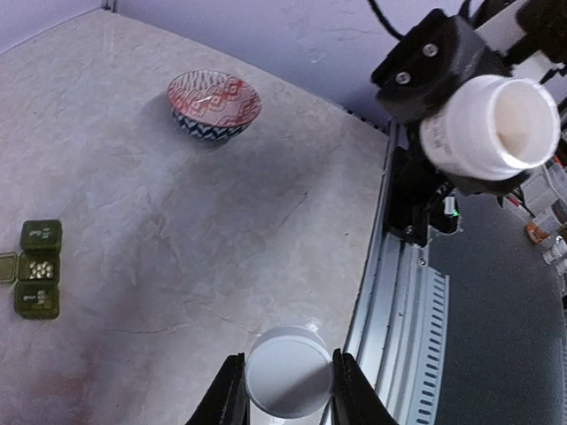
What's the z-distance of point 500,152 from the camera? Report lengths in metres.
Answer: Estimated at 0.067 m.
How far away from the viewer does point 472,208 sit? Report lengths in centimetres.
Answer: Roughly 50.7 cm.
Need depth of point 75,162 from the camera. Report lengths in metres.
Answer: The depth is 0.299 m.
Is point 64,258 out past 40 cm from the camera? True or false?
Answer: false
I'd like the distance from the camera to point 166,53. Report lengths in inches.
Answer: That's 18.9 in.
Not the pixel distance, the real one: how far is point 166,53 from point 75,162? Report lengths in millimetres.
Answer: roughly 291 mm
